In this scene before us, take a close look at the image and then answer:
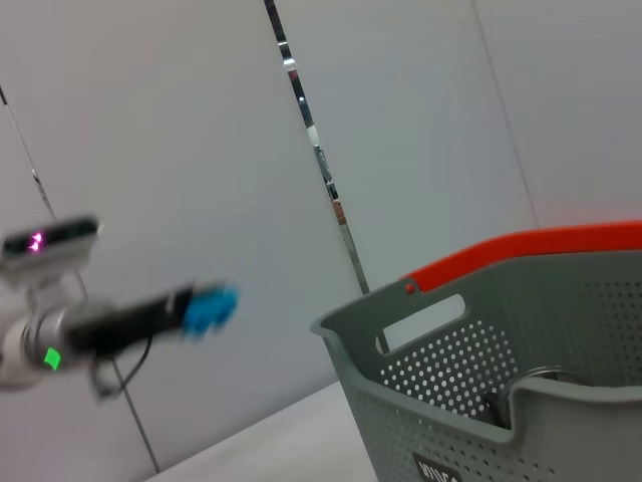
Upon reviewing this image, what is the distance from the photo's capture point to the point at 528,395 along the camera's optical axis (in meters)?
0.295

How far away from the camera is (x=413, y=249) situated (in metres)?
0.861

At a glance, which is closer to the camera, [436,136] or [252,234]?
[436,136]

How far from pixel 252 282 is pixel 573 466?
0.692 meters

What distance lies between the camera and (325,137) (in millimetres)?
964

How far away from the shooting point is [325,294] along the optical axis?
38.91 inches

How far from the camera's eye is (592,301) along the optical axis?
22.64 inches

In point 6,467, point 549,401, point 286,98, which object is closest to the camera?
point 549,401

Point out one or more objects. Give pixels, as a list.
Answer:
- block (209, 308)

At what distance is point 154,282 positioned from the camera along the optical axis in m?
0.894

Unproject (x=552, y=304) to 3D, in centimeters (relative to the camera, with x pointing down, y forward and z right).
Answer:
(6.2, 61.6, 22.6)

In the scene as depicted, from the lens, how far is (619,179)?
533 mm

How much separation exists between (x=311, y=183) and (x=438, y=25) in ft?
1.207

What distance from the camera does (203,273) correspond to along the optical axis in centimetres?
91.8

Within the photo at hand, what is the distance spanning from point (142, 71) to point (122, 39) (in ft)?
0.167

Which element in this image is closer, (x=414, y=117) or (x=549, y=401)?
(x=549, y=401)

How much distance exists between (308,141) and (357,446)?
47.8 centimetres

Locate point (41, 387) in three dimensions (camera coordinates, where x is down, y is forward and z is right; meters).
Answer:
(0.198, 0.843, -0.392)
